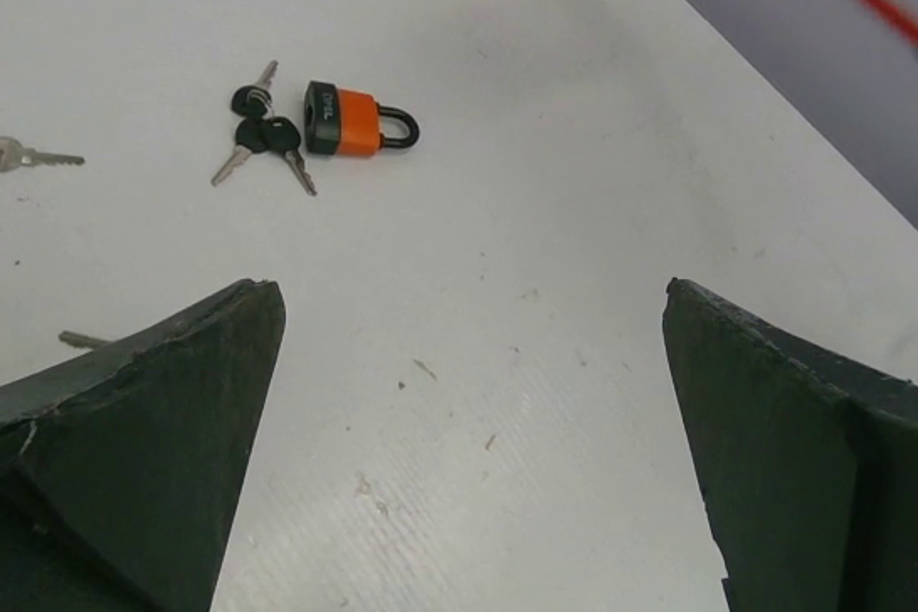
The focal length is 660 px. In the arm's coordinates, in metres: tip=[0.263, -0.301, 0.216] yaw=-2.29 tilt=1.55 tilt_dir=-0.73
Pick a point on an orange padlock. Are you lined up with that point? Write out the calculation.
Orange padlock: pixel (342, 120)
Where the gripper would land if it went straight down: (307, 508)
Error right in the picture: about -0.020 m (measured parallel to the ground, though from here the point appears right of the landing spot)
Error up in the picture: about 0.210 m
Picture right, in the arm's axes = (cos(yaw), sin(yaw)) = (cos(-2.29), sin(-2.29)) = (-0.659, -0.752)
Picture up, in the arm's axes = (-sin(yaw), cos(yaw)) = (0.752, -0.659)
Move = error right * picture right + error up * picture up = -0.020 * (-0.659, -0.752) + 0.210 * (0.752, -0.659) = (0.171, -0.123) m
New position = tip + move = (0.263, -0.301) + (0.171, -0.123) = (0.434, -0.424) m
Distance to move = sqrt(0.171^2 + (-0.123)^2) = 0.211 m
Lined up (within 0.02 m)? 0.211 >= 0.02, so no
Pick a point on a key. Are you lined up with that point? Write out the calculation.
Key: pixel (283, 133)
Where the gripper would land if it went straight down: (307, 508)
Error right in the picture: about -0.050 m
Error up in the picture: about 0.200 m
Picture right, in the arm's axes = (cos(yaw), sin(yaw)) = (cos(-2.29), sin(-2.29)) = (-0.659, -0.752)
Picture up, in the arm's axes = (-sin(yaw), cos(yaw)) = (0.752, -0.659)
Move = error right * picture right + error up * picture up = -0.050 * (-0.659, -0.752) + 0.200 * (0.752, -0.659) = (0.183, -0.094) m
New position = tip + move = (0.263, -0.301) + (0.183, -0.094) = (0.446, -0.395) m
Distance to move = sqrt(0.183^2 + (-0.094)^2) = 0.206 m
Lined up (within 0.02 m)? 0.206 >= 0.02, so no
